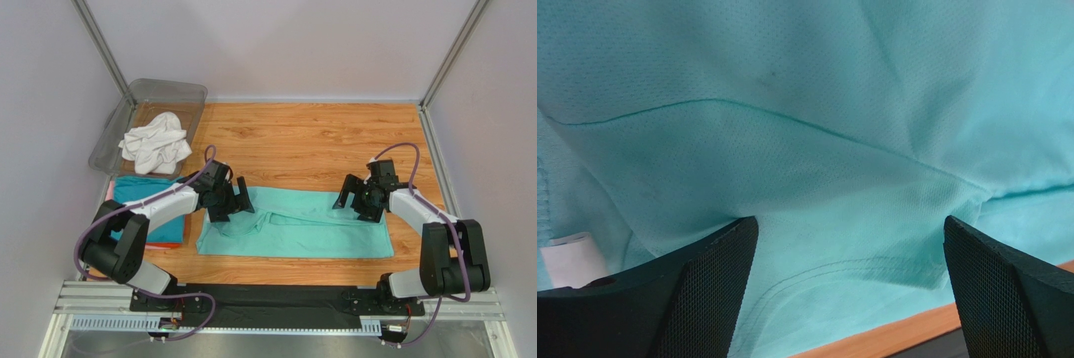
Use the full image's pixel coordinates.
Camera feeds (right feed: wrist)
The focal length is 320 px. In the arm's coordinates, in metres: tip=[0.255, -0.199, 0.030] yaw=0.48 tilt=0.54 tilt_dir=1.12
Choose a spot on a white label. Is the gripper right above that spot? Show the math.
White label: at (573, 257)
Where the gripper would land: (834, 202)
Gap right in the image ≈ -0.111 m
Gap up in the image ≈ 0.001 m
Image right, in the arm's axes = (cos(yaw), sin(yaw)) = (cos(0.48), sin(0.48)) = (0.887, 0.462)
Image up, in the arm's axes = (-sin(yaw), cos(yaw)) = (-0.462, 0.887)
Move = gap right × image right + gap up × image up = -0.111 × (0.887, 0.462) + 0.001 × (-0.462, 0.887) = (-0.099, -0.050) m
Target = tip + move = (0.255, -0.199) + (-0.099, -0.050) = (0.156, -0.249) m
Length of the move = √((-0.099)² + (-0.050)²) = 0.111 m
Lined up (within 0.02 m)? 0.111 ≥ 0.02, so no
